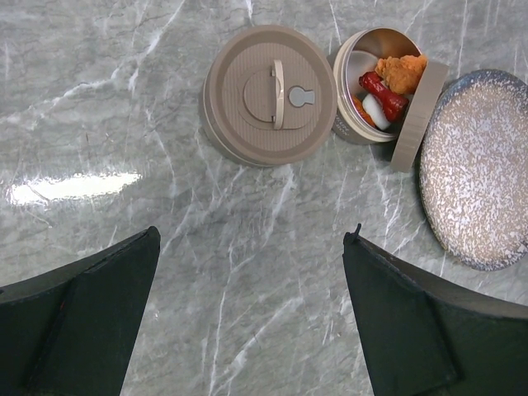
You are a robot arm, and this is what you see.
1. If you ran np.fliplr on the photo, which side would the speckled plate at (473, 165) appear on, right or left?
left
2. Which border of the image, left or right, is farther from the speckled plate at (473, 165)?
left
